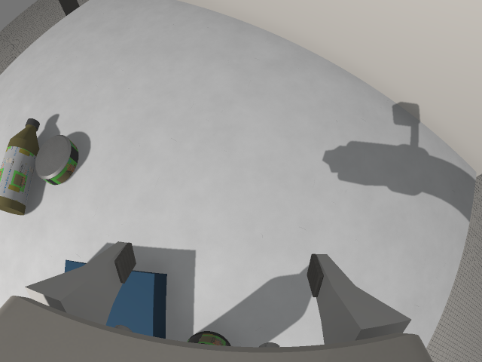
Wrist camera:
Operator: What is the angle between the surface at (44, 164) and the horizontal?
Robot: ~0 degrees
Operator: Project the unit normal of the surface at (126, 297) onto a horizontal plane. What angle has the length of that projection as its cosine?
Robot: ~90 degrees
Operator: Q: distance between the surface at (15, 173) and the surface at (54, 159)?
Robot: ~8.2 cm
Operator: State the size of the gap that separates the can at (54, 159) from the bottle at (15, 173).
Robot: ~0.9 cm
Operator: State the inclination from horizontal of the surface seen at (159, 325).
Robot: ~90 degrees
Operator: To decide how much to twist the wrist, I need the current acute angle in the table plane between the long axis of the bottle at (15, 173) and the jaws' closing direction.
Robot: ~87 degrees
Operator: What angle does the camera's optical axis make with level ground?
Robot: ~69 degrees
